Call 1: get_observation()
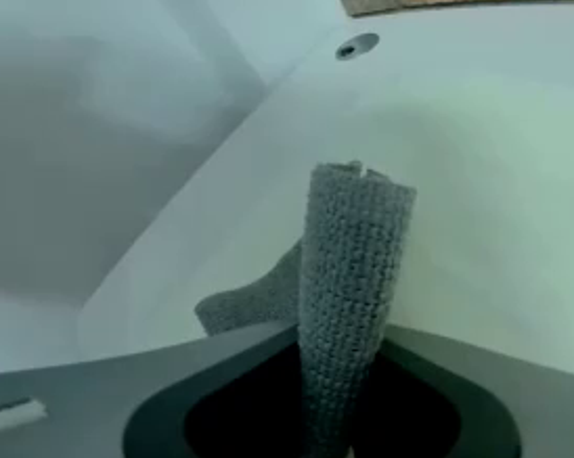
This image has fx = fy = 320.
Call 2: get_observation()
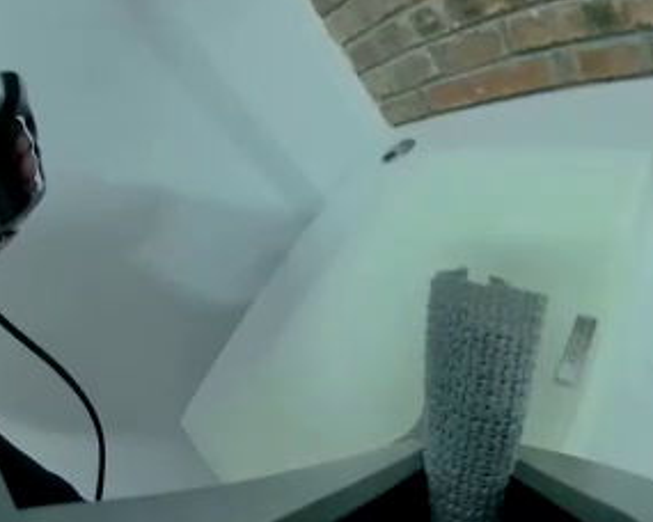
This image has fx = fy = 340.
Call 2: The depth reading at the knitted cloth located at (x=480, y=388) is 0.065 metres.
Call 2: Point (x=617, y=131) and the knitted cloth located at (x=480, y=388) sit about 0.373 metres from each other.
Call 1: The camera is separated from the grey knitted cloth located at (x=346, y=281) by 0.072 metres.
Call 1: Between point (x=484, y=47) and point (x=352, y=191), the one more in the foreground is point (x=352, y=191).
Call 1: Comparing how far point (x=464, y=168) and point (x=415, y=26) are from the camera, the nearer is point (x=464, y=168).
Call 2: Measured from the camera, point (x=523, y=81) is 0.410 metres away.
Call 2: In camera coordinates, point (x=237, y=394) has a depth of 0.411 metres.
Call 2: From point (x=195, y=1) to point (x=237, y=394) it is 0.546 metres.
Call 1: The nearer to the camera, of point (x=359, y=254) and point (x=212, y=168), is point (x=359, y=254).
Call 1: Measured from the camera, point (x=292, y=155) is 0.320 metres away.
